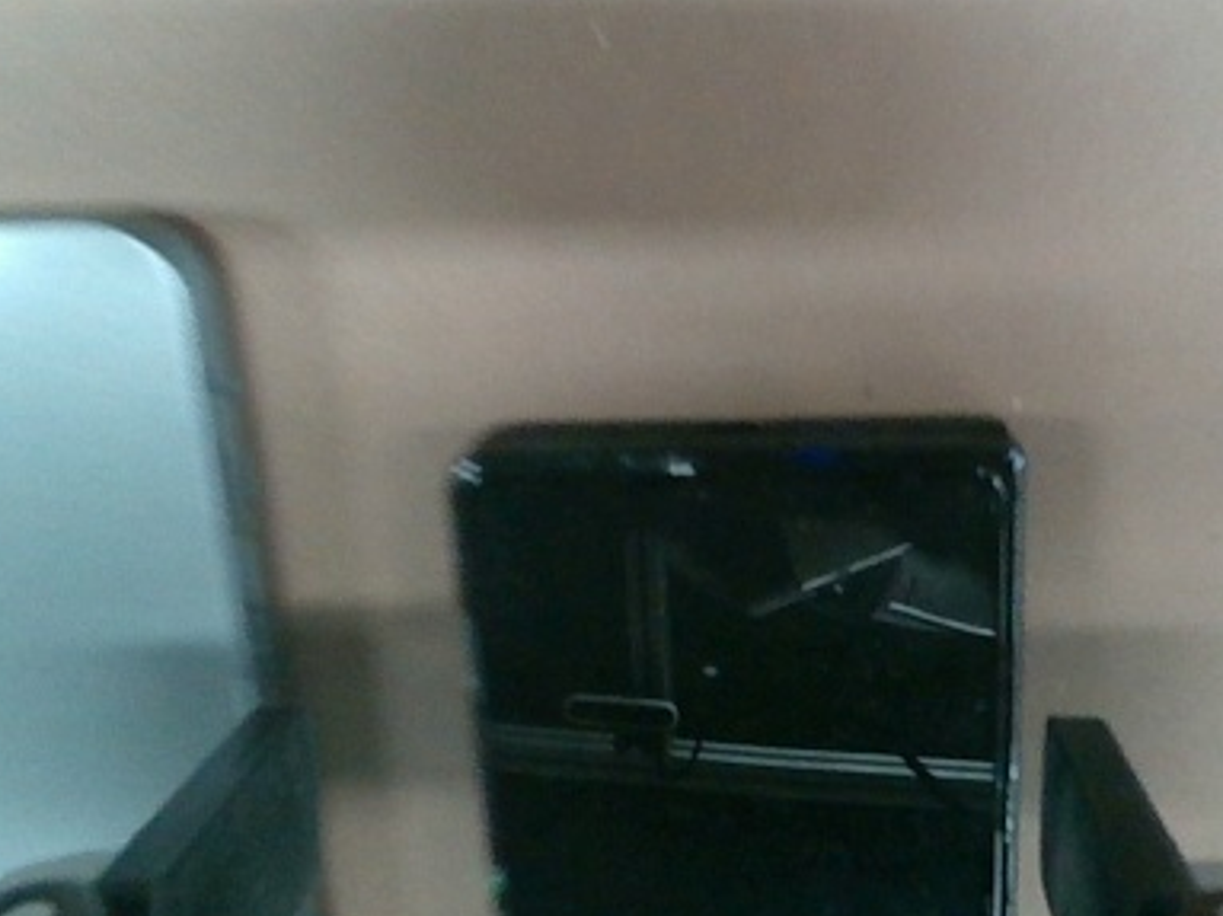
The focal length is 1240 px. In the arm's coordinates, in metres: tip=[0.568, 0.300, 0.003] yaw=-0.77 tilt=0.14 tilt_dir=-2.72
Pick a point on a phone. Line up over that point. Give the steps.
Phone: at (742, 627)
Where the gripper would land: (693, 744)
Offset right in the picture ≈ 0.007 m
Offset up in the picture ≈ 0.023 m
Picture right, in the arm's axes = (cos(yaw), sin(yaw)) = (cos(-0.77), sin(-0.77)) = (0.718, -0.696)
Picture up, in the arm's axes = (-sin(yaw), cos(yaw)) = (0.696, 0.718)
Move = offset right × picture right + offset up × picture up = 0.007 × (0.718, -0.696) + 0.023 × (0.696, 0.718) = (0.021, 0.012) m
Target = tip + move = (0.568, 0.300) + (0.021, 0.012) = (0.589, 0.312) m
Length of the move = √(0.021² + 0.012²) = 0.024 m
Lined up to begin with (within 0.02 m)? 0.024 ≥ 0.02, so no
